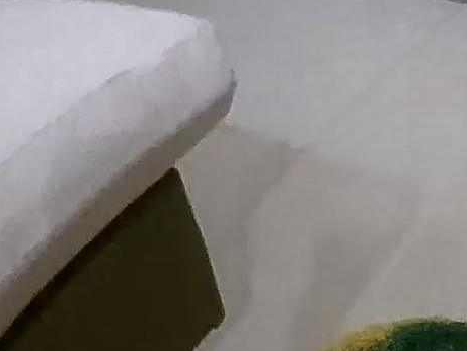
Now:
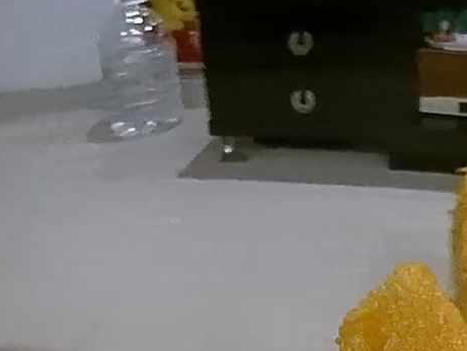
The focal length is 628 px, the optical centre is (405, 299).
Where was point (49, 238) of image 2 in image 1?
[286, 30]
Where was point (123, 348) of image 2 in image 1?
[362, 149]
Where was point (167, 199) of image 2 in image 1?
[421, 15]
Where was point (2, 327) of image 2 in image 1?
hidden
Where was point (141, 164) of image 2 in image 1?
out of view
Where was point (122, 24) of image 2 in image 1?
out of view
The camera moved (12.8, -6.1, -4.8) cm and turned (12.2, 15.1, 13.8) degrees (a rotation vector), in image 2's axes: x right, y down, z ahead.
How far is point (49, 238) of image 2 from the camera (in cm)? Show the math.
Same point in image 1: (286, 30)
Lens distortion: too large to triangulate
Depth ≈ 124.6 cm
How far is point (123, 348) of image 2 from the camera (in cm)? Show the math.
Same point in image 1: (362, 149)
Lens distortion: too large to triangulate
Depth ≈ 96.9 cm
